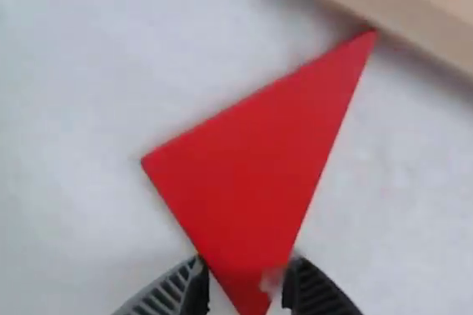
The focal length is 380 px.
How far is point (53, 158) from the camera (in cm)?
11.3
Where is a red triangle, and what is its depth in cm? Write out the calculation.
Pixel: (236, 179)
Edges: (187, 132), (317, 184)
Size in the image = sqrt((317 - 187)^2 + (184 - 132)^2) = 140 px
Real size: about 4.2 cm
Distance = focal length * real size / size in the image = 380 * 4.2 / 140 = 11.4 cm
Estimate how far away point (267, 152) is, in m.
0.110
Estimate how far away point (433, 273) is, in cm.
12.6
